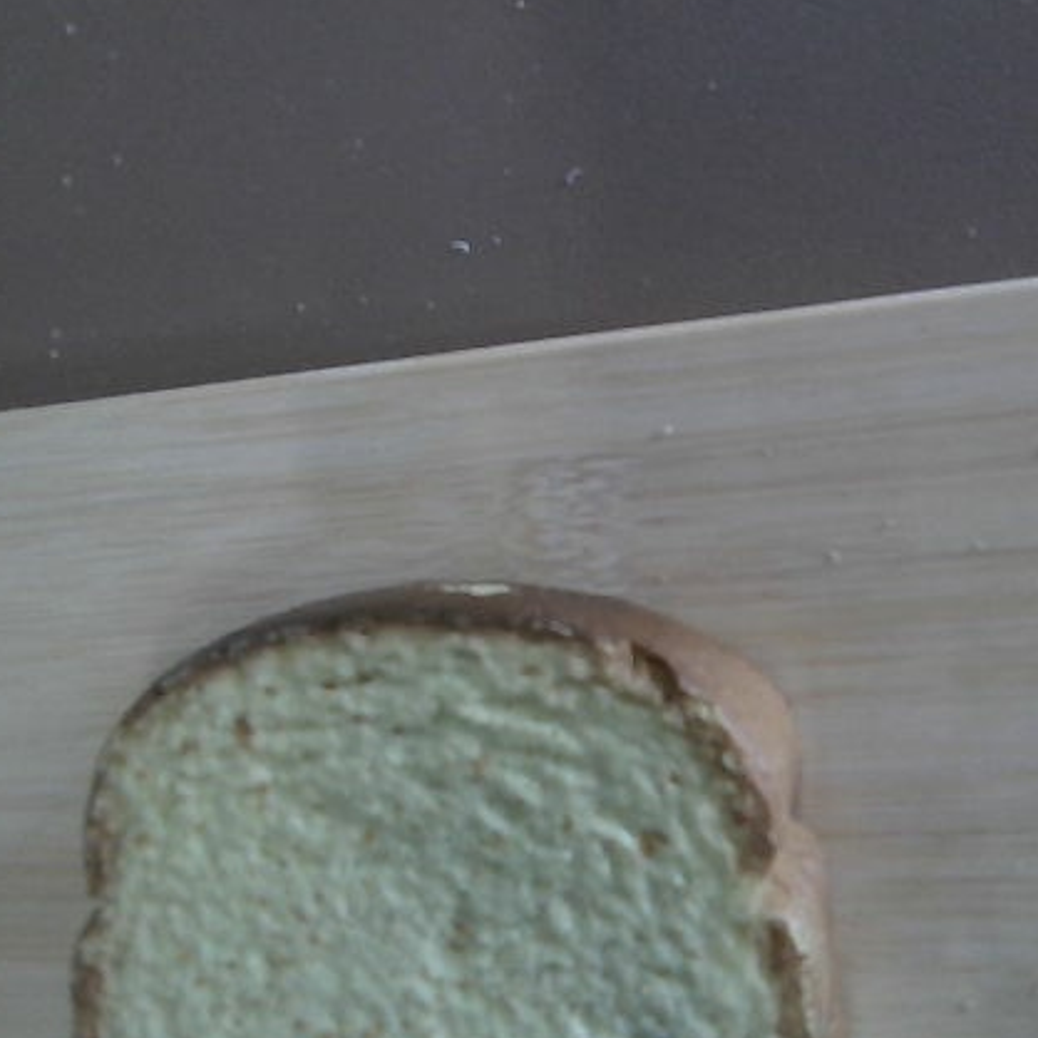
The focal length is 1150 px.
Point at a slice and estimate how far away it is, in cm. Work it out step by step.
Location: (440, 850)
Edges: (88, 849), (815, 849)
Span in pixels = 815 - 88 = 727 px
Physical span ~ 9.2 cm
Depth = focal length * physical span / span in pixels = 1150 * 9.2 / 727 = 14.6 cm
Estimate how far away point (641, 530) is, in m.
0.167
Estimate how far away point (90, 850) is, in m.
0.147
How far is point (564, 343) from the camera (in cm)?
16.8
